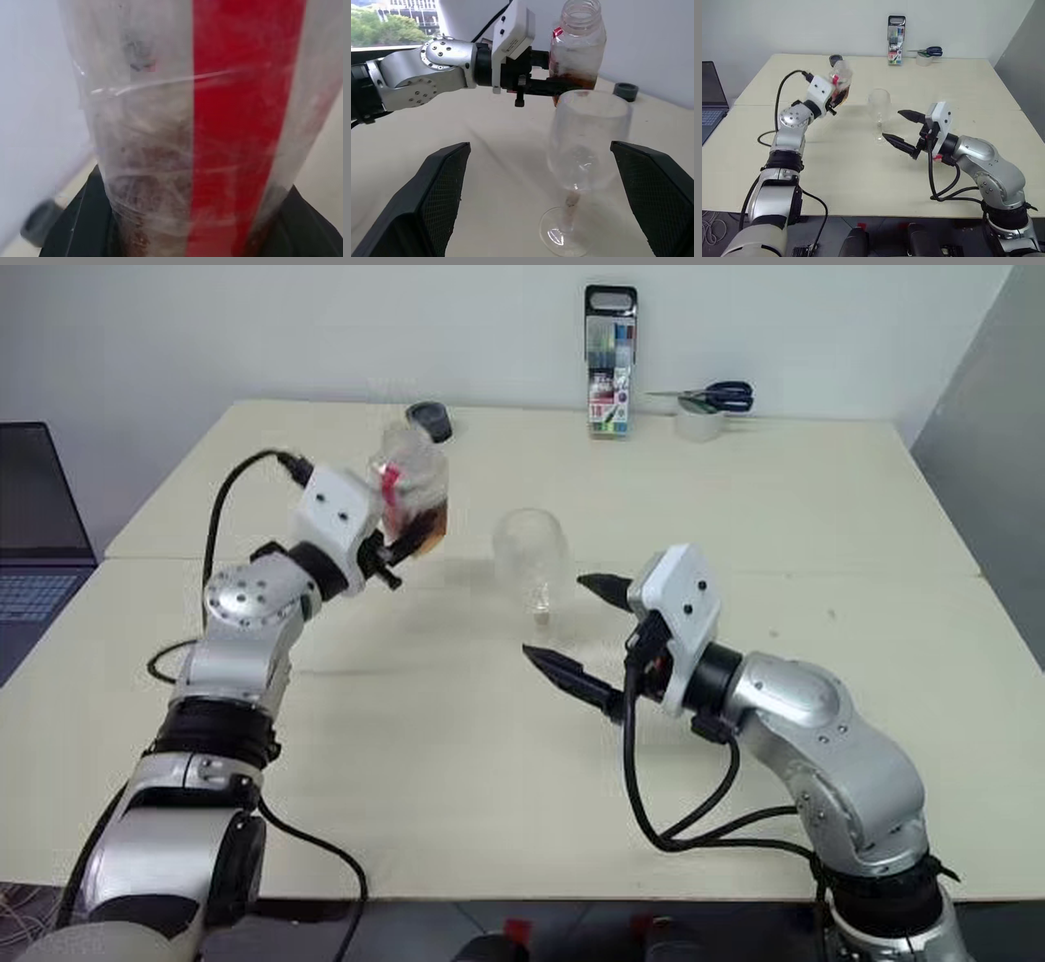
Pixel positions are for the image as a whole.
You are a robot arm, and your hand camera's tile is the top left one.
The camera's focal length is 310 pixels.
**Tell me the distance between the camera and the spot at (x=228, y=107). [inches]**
About 2.5 inches.

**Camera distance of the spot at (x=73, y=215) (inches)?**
About 2.4 inches.

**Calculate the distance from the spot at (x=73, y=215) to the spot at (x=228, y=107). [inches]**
About 1.5 inches.

